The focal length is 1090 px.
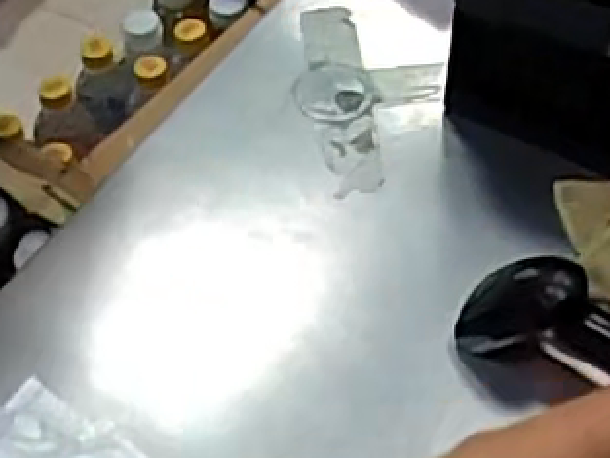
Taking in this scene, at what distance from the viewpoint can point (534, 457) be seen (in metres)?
0.412

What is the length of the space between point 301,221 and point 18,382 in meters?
0.231

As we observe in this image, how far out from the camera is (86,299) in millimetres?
757

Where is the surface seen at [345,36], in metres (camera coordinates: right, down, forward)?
(0.036, -0.172, 0.965)

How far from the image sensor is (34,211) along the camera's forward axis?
875 mm

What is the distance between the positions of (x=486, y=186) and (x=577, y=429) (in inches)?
16.52

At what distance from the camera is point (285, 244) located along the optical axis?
793 mm

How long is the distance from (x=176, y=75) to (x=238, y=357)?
35.8 centimetres

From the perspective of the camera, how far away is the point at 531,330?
68.7 centimetres

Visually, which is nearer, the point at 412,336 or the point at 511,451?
the point at 511,451

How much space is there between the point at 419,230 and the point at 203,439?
0.218 m

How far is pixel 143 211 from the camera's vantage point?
2.643 feet

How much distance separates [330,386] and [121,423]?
0.457 feet

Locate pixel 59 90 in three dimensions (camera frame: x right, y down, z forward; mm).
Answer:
(-228, -128, 995)

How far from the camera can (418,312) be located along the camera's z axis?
766 millimetres

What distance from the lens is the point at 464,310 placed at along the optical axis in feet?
2.374

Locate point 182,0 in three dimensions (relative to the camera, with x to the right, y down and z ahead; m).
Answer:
(-0.131, -0.243, 1.141)

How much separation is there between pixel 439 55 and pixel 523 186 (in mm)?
291

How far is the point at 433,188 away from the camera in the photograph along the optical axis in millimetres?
815
